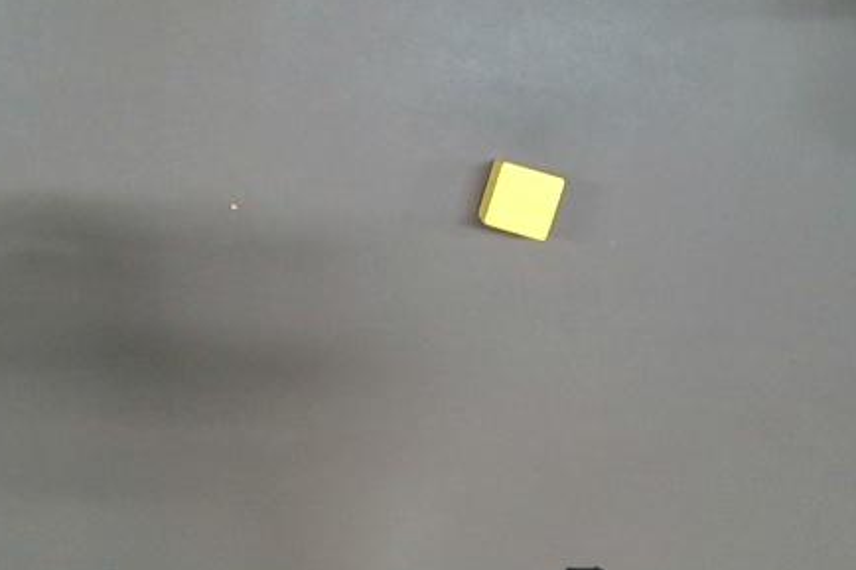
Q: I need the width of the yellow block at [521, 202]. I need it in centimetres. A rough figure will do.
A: 6
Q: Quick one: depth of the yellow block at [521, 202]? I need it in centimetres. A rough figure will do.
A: 58
